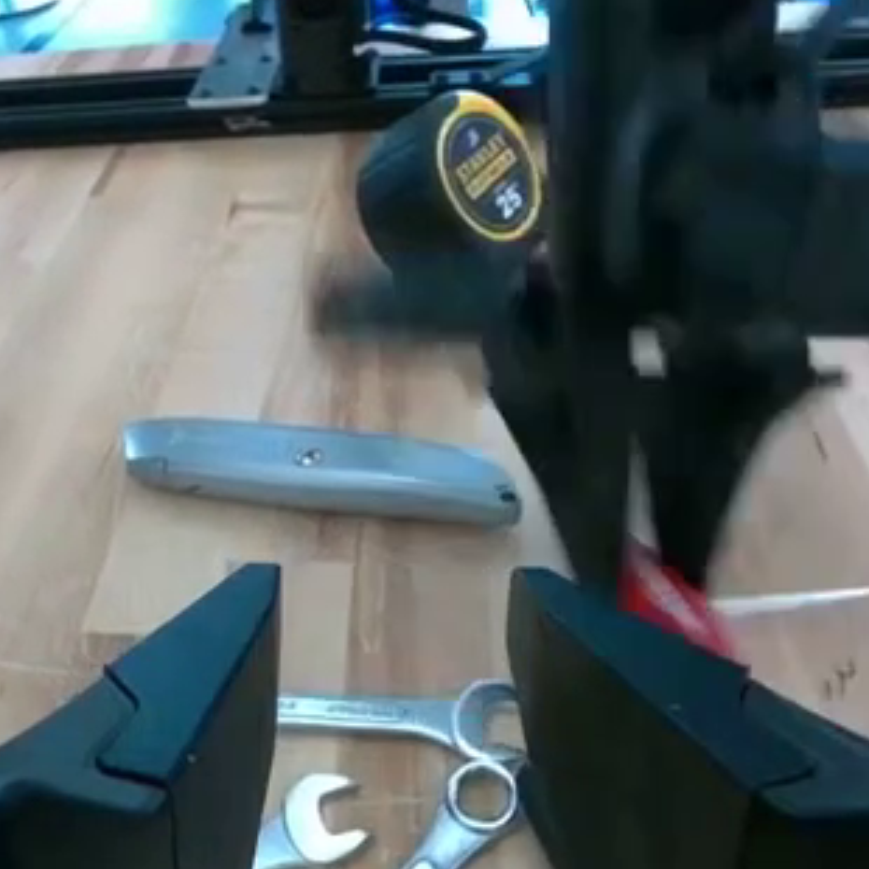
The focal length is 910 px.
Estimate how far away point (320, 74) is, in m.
0.545
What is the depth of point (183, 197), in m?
0.515
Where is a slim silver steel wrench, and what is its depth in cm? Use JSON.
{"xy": [449, 721], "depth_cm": 25.6}
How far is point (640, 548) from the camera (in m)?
0.258
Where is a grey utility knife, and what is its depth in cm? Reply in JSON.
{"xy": [256, 461], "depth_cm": 32.3}
